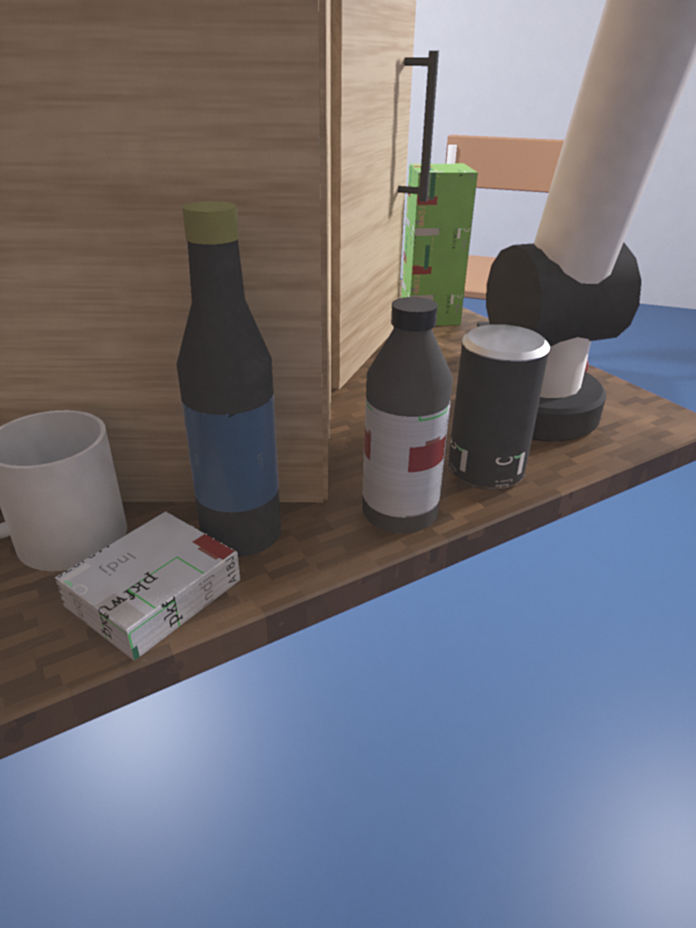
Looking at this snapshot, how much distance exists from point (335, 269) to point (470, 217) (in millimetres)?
259

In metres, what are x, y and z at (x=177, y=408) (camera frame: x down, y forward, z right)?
(-0.041, 0.465, -0.125)

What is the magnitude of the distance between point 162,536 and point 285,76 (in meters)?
0.291

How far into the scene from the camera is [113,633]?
377 millimetres

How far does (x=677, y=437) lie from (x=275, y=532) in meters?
0.403

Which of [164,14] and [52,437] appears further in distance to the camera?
[52,437]

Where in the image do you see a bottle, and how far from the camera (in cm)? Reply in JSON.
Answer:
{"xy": [406, 421], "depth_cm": 42.9}

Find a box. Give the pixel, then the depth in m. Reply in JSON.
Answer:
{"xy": [149, 583], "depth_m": 0.394}

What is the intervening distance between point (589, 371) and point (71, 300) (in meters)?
0.559

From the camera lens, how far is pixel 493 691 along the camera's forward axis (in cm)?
127.8

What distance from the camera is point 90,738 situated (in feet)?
3.867

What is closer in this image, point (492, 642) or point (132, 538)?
point (132, 538)

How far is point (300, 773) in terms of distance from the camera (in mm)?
1126

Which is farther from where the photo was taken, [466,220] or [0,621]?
[466,220]

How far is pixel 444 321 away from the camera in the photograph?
33.48 inches

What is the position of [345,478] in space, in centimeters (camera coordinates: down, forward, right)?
(1.3, 54.2, -0.2)

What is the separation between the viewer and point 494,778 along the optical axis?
44.25 inches

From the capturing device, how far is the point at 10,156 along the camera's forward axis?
0.375 metres

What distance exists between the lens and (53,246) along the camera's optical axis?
1.320 feet
